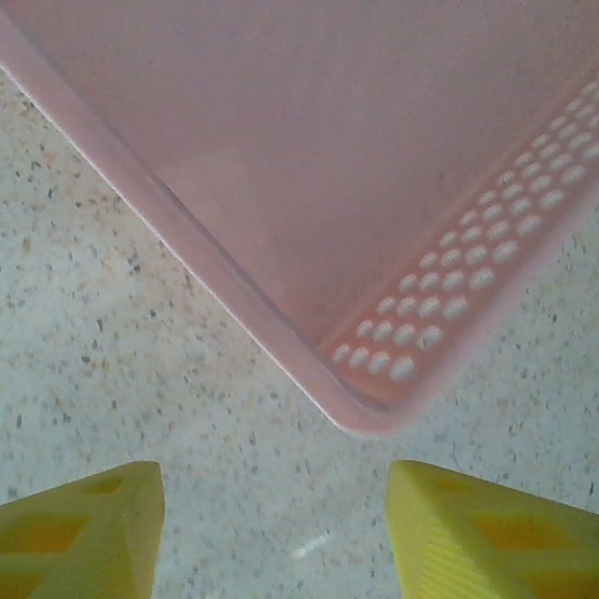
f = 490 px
the pink perforated basket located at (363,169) ahead of fingertips along the gripper's pointing direction:
17.2cm.
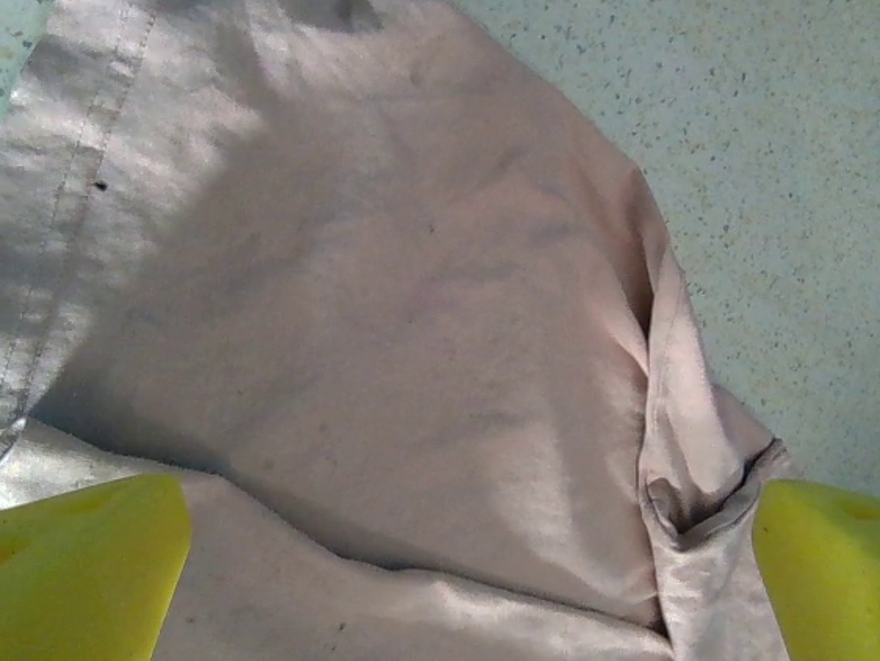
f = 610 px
the cloth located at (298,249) ahead of fingertips along the gripper's pointing direction:
12.9cm.
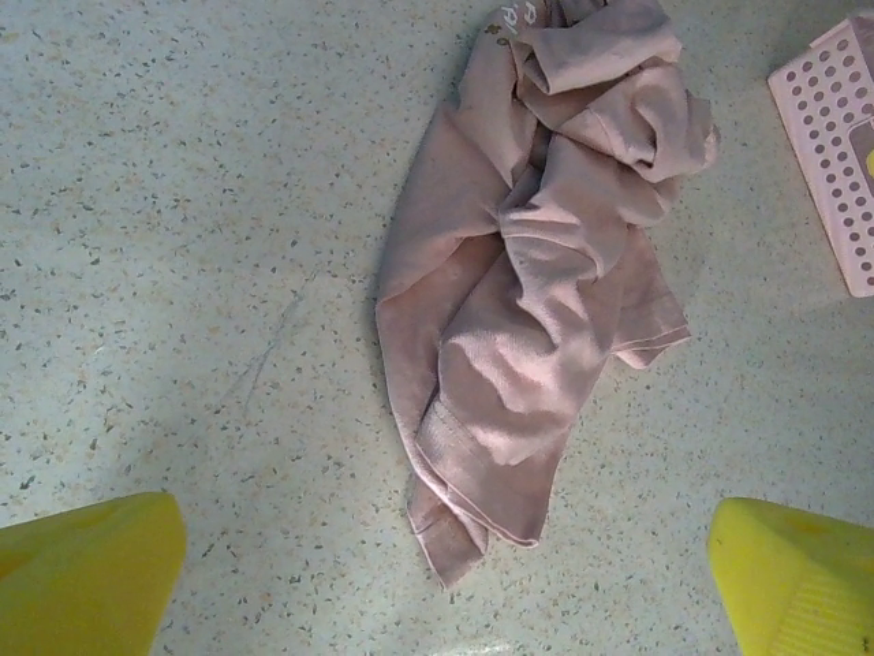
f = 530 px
the pink cloth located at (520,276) ahead of fingertips along the gripper's pointing direction:
19.8cm.
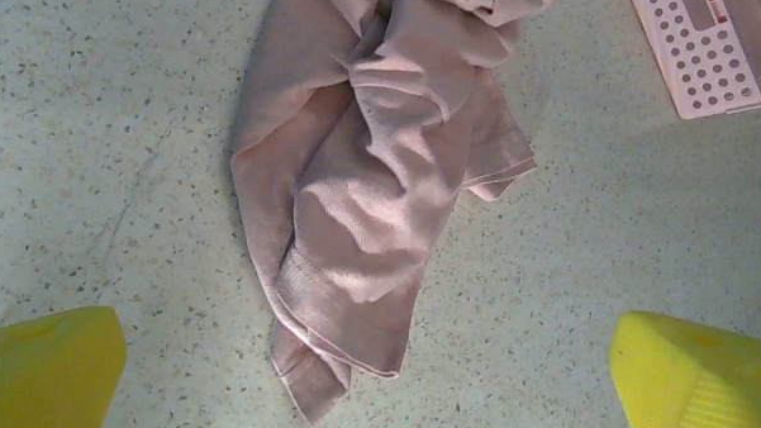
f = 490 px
the pink cloth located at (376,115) ahead of fingertips along the gripper's pointing direction:
18.6cm.
